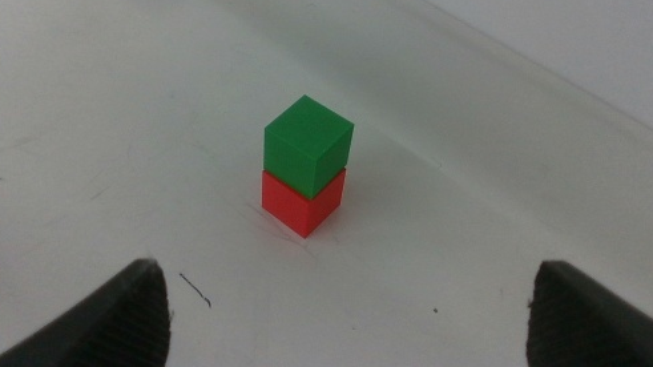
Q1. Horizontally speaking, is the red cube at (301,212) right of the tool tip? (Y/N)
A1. N

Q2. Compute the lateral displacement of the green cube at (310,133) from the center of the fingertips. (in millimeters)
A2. left: 14 millimetres

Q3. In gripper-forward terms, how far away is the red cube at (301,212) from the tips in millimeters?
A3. roughly 338 millimetres

